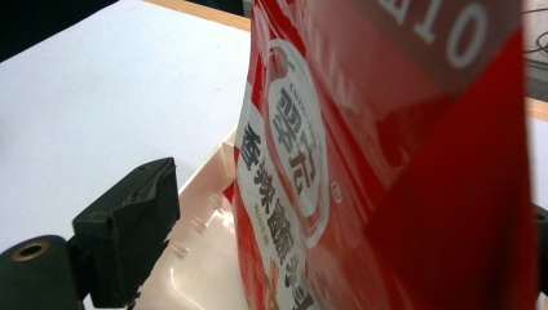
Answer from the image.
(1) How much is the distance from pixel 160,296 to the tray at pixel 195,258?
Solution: 37 millimetres
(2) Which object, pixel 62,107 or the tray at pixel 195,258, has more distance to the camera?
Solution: pixel 62,107
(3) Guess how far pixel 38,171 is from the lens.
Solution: 309 millimetres
